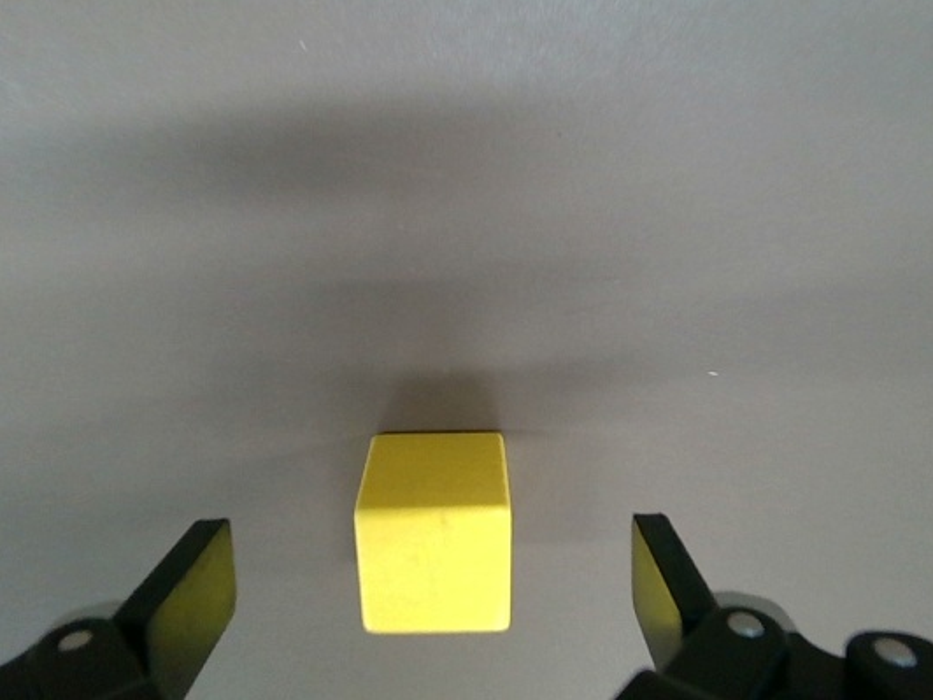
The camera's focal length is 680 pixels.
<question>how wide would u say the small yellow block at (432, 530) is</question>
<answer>49 mm</answer>
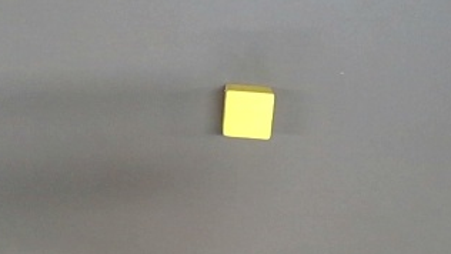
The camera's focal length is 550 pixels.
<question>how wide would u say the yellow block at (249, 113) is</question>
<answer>54 mm</answer>
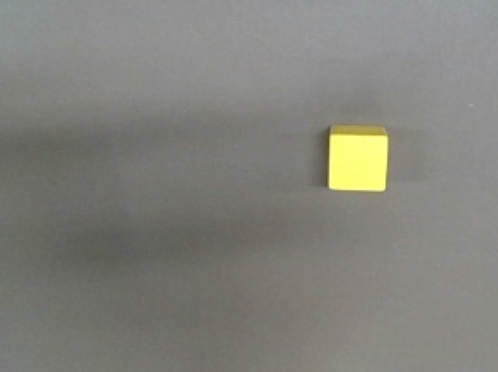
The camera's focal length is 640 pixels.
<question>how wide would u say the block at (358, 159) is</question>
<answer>53 mm</answer>
